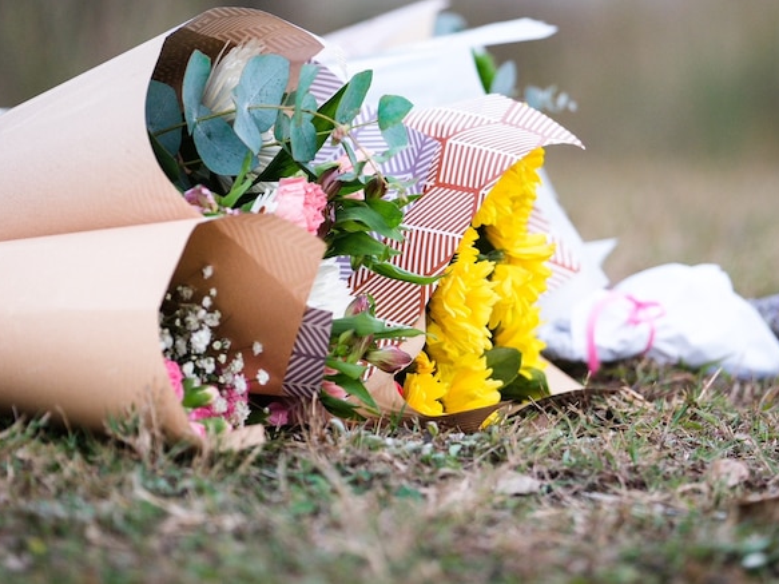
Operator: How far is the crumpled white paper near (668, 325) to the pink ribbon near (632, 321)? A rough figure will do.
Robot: 1 in
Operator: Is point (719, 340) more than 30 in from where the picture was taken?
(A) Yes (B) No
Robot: (A) Yes
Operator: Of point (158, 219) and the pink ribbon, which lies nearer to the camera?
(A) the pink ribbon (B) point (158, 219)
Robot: (B) point (158, 219)
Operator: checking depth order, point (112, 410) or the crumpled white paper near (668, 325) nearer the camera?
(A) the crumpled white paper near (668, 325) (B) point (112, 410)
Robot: (B) point (112, 410)
